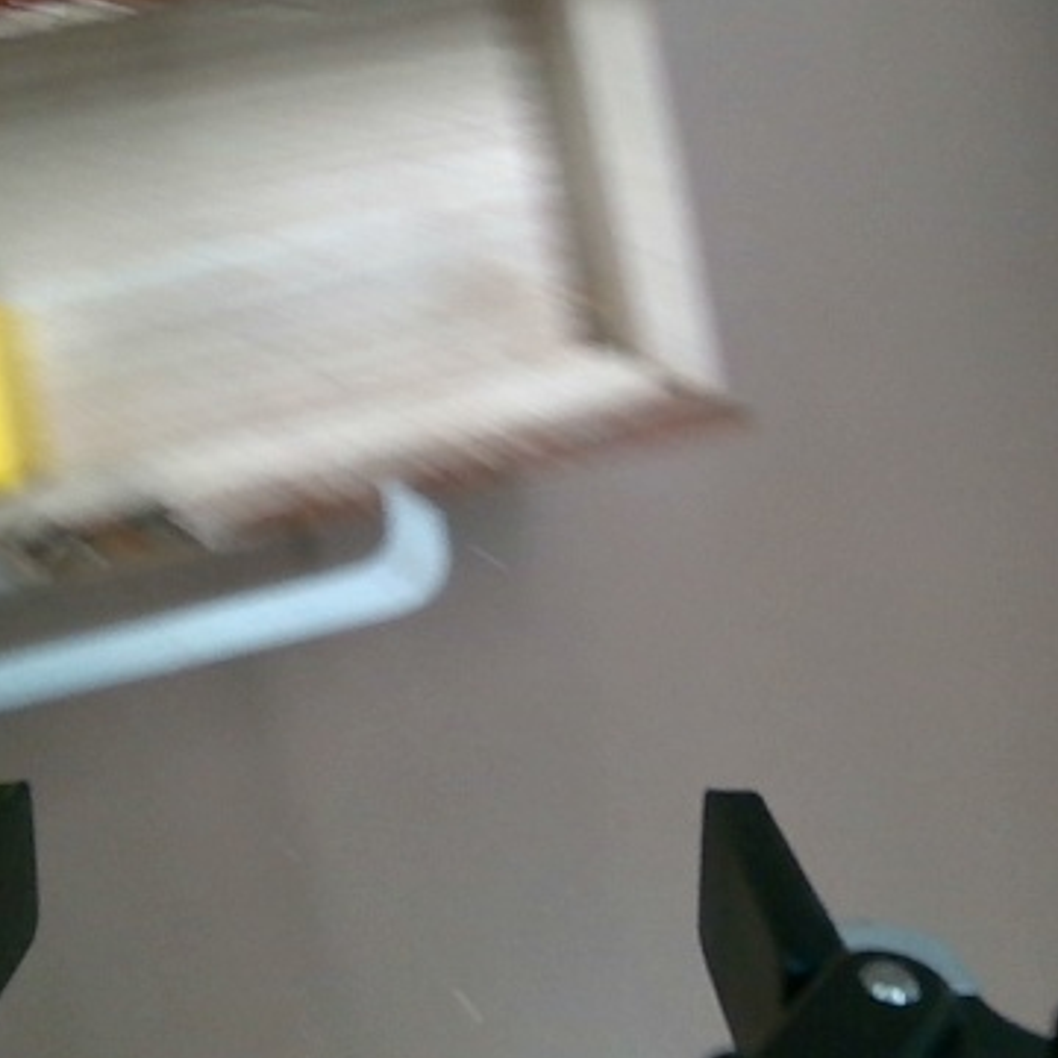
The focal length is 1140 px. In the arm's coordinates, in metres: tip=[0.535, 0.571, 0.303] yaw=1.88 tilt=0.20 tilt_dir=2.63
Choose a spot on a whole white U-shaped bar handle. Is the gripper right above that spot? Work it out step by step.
Whole white U-shaped bar handle: at (142, 642)
Going straight down, the gripper lands at: (314, 565)
Error right in the picture ≈ -0.051 m
Error up in the picture ≈ -0.002 m
Picture right, in the arm's axes = (cos(yaw), sin(yaw)) = (cos(1.88), sin(1.88)) = (-0.304, 0.953)
Picture up, in the arm's axes = (-sin(yaw), cos(yaw)) = (-0.953, -0.304)
Move = error right × picture right + error up × picture up = -0.051 × (-0.304, 0.953) + (-0.002) × (-0.953, -0.304) = (0.017, -0.048) m
New position = tip + move = (0.535, 0.571) + (0.017, -0.048) = (0.552, 0.523) m
Length of the move = √(0.017² + (-0.048)²) = 0.051 m
Lined up (within 0.02 m)? 0.051 ≥ 0.02, so no
